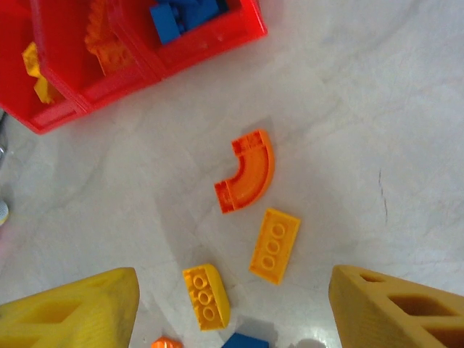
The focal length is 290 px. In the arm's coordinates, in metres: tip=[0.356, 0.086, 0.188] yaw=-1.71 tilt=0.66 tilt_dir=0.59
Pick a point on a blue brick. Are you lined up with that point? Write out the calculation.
Blue brick: at (164, 16)
Where the gripper would land if lowered vertically: (325, 217)
Error right in the image ≈ -0.128 m
Error up in the image ≈ 0.185 m
Image right, in the arm's axes = (cos(yaw), sin(yaw)) = (cos(-1.71), sin(-1.71)) = (-0.139, -0.990)
Image up, in the arm's axes = (-sin(yaw), cos(yaw)) = (0.990, -0.139)
Move = error right × image right + error up × image up = -0.128 × (-0.139, -0.990) + 0.185 × (0.990, -0.139) = (0.201, 0.101) m
New position = tip + move = (0.356, 0.086) + (0.201, 0.101) = (0.557, 0.187) m
Distance to move = √(0.201² + 0.101²) = 0.225 m
Lined up (within 0.02 m)? 0.225 ≥ 0.02, so no
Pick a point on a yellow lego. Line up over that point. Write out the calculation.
Yellow lego: at (279, 228)
Where the gripper would land if lowered vertically: (325, 217)
Error right in the image ≈ -0.039 m
Error up in the image ≈ -0.011 m
Image right, in the arm's axes = (cos(yaw), sin(yaw)) = (cos(-1.71), sin(-1.71)) = (-0.139, -0.990)
Image up, in the arm's axes = (-sin(yaw), cos(yaw)) = (0.990, -0.139)
Move = error right × image right + error up × image up = -0.039 × (-0.139, -0.990) + (-0.011) × (0.990, -0.139) = (-0.005, 0.040) m
New position = tip + move = (0.356, 0.086) + (-0.005, 0.040) = (0.351, 0.126) m
Distance to move = √((-0.005)² + 0.040²) = 0.040 m
Already lined up (within 0.02 m)? 0.040 ≥ 0.02, so no
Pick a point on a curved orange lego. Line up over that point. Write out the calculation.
Curved orange lego: at (239, 191)
Where the gripper would land if lowered vertically: (325, 217)
Error right in the image ≈ -0.077 m
Error up in the image ≈ 0.023 m
Image right, in the arm's axes = (cos(yaw), sin(yaw)) = (cos(-1.71), sin(-1.71)) = (-0.139, -0.990)
Image up, in the arm's axes = (-sin(yaw), cos(yaw)) = (0.990, -0.139)
Move = error right × image right + error up × image up = -0.077 × (-0.139, -0.990) + 0.023 × (0.990, -0.139) = (0.033, 0.073) m
New position = tip + move = (0.356, 0.086) + (0.033, 0.073) = (0.389, 0.159) m
Distance to move = √(0.033² + 0.073²) = 0.080 m
Already lined up (within 0.02 m)? 0.080 ≥ 0.02, so no
